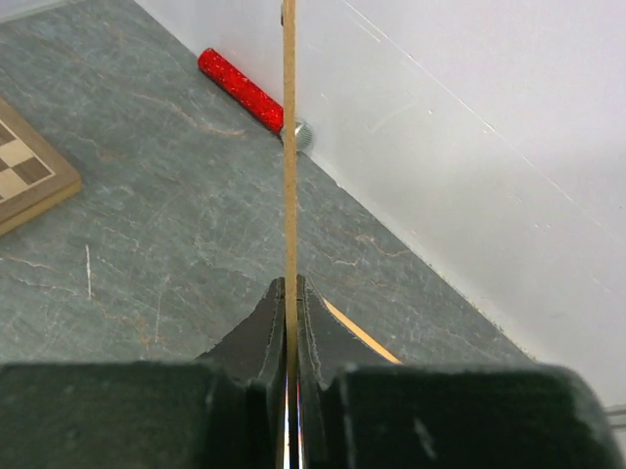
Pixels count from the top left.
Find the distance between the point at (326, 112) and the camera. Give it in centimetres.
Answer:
about 67.5 cm
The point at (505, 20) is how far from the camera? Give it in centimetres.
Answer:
about 48.4 cm
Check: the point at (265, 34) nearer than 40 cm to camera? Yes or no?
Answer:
no
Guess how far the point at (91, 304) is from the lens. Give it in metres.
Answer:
about 0.465 m
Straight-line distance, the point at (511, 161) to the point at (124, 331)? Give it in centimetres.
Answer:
about 53.2 cm
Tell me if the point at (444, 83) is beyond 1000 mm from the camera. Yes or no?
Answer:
no
